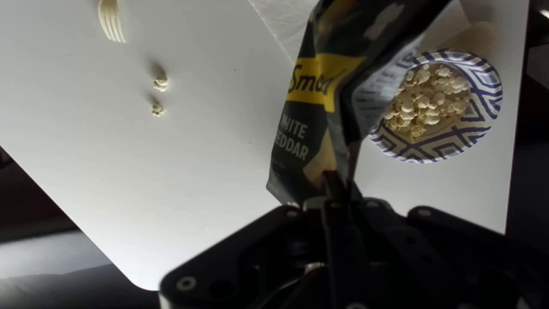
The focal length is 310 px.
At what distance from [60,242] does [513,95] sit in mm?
1293

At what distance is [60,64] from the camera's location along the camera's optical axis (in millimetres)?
427

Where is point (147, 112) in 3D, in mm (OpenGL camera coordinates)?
(-188, 63, -457)

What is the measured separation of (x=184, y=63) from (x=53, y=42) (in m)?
0.173

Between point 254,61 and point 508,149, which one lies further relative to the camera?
point 508,149

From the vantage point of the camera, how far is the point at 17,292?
132.3 cm

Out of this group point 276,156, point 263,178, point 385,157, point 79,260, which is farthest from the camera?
point 79,260

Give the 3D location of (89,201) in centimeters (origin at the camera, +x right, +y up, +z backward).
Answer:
(-34.9, -8.4, -58.7)

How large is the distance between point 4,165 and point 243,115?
5.560ft

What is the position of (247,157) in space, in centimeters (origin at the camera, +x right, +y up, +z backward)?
(-4.5, -0.2, -48.5)

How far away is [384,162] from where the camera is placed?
1.510 ft

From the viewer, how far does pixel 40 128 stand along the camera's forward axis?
498 millimetres

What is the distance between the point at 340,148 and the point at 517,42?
33.6 cm

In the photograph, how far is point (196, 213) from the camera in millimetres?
573

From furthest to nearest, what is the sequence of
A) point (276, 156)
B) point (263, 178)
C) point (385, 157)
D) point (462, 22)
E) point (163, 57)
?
point (263, 178), point (385, 157), point (163, 57), point (462, 22), point (276, 156)

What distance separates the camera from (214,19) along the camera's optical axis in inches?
14.57

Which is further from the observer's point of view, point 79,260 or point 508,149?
point 79,260

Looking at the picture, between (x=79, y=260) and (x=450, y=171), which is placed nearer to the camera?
(x=450, y=171)

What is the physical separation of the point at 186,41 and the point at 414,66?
0.270m

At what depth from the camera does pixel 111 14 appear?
0.370m

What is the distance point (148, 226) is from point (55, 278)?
92.0 cm

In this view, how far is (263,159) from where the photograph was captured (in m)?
0.483

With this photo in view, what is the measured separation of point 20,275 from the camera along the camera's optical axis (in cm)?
123.8
